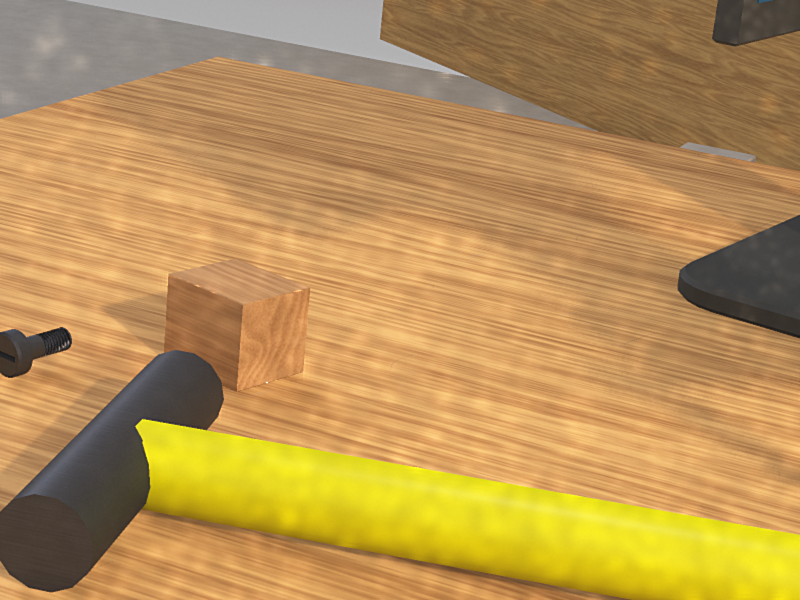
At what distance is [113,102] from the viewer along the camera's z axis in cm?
96.2

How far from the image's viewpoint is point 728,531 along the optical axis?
1.583 ft

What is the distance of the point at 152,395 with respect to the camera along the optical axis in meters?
0.529

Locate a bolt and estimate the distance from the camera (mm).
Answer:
[29, 349], 595 mm

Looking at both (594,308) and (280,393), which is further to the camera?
(594,308)

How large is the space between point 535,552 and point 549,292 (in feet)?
0.856

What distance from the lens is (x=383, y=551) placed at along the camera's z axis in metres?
0.498

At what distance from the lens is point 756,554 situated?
0.477m

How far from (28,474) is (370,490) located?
106 millimetres

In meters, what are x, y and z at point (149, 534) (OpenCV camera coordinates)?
(-0.068, 0.064, 0.505)

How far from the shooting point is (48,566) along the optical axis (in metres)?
0.467

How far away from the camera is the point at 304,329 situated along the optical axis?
62.3cm

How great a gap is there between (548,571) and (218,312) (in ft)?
0.549

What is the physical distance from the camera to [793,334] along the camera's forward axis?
712mm

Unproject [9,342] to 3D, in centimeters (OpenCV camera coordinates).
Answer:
(-12.5, 1.4, 59.4)

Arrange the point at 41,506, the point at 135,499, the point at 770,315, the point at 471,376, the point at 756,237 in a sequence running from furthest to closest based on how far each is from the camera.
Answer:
the point at 756,237 → the point at 770,315 → the point at 471,376 → the point at 135,499 → the point at 41,506

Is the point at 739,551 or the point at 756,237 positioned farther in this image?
the point at 756,237

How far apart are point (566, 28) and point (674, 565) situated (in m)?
4.668
